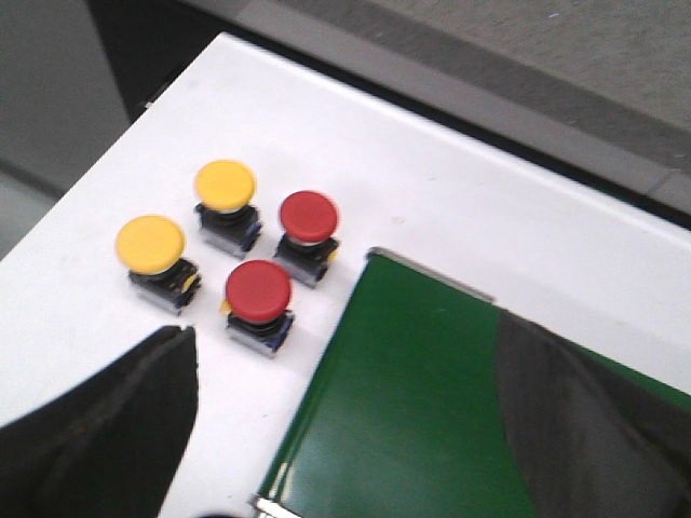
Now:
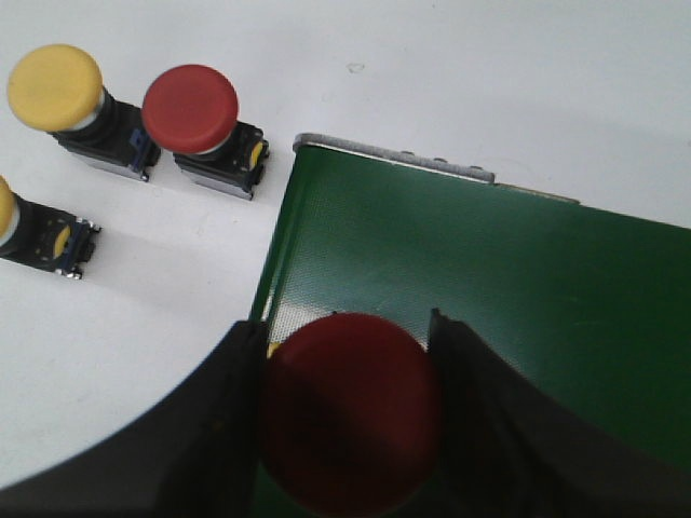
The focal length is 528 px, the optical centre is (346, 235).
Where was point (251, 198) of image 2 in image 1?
[314, 287]
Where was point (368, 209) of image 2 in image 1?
[410, 301]
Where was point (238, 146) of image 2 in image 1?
[322, 248]
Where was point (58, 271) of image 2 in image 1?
[173, 305]
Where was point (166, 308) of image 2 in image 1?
[236, 352]
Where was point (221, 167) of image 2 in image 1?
[308, 259]
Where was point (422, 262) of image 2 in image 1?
[440, 342]
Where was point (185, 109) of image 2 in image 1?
[307, 215]
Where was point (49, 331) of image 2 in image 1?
hidden
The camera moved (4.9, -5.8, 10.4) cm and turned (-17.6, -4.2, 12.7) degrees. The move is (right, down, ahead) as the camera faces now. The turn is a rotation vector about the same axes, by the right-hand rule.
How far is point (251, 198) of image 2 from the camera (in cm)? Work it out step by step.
In image 1: (314, 287)
Lens distortion: small
Corrected for the turn = (314, 287) rotated by (17.6, 4.2, -12.7) degrees = (347, 126)
Shift in x = 347 − 251 = 96 px
Pixels from centre = 347 − 346 = 1 px
Depth = (focal length × move right − pixels from centre × move ahead) / shift = (528 × 4.9 − 1 × 10.4) / 96 = (2587.2 − 10.4) / 96 = 2576.8 / 96 = 26.8 cm
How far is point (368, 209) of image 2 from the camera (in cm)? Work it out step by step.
In image 1: (410, 301)
Lens distortion: small
Corrected for the turn = (410, 301) rotated by (17.6, 4.2, -12.7) degrees = (446, 118)
Shift in y = 118 − 209 = -91 px
Pixels from centre = 118 − 235 = -117 px
Depth = (focal length × move down − pixels from centre × move ahead) / shift = (528 × (-5.8) − (-117) × 10.4) / (-91) = (-3062.4 − (-1216.8)) / (-91) = -1845.6 / (-91) = 20.3 cm
